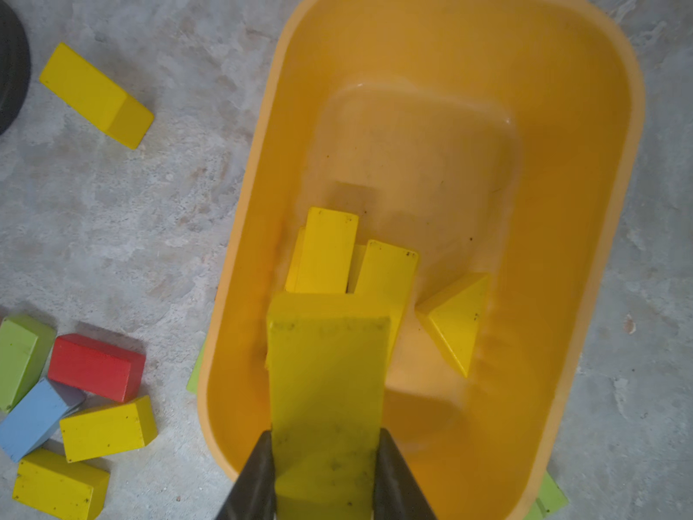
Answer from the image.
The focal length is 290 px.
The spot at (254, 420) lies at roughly 16.5 centimetres from the camera.
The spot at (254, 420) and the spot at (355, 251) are 11.1 centimetres apart.
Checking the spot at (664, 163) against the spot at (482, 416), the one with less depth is the spot at (482, 416).
